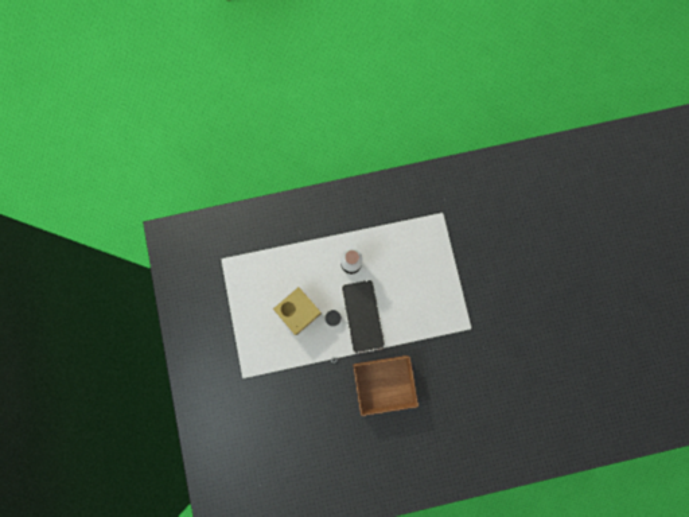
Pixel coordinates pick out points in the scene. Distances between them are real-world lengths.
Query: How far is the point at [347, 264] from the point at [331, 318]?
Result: 14.0 cm.
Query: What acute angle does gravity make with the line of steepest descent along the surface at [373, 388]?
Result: 90 deg.
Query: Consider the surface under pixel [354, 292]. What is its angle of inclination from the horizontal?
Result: 0 deg.
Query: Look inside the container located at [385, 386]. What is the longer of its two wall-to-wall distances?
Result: 11.9 cm.
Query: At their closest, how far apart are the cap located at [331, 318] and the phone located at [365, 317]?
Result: 1.0 cm.
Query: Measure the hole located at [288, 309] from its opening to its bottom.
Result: 2.5 cm.
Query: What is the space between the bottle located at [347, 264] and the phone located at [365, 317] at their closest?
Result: 1.7 cm.
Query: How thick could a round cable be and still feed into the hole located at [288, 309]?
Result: 3.3 cm.
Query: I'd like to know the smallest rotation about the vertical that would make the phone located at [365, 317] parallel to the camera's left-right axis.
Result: 80 deg.
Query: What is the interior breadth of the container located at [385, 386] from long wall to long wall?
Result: 10.1 cm.
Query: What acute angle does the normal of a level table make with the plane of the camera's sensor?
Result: 81 deg.
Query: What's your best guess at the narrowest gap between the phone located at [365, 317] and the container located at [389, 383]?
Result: 2.2 cm.
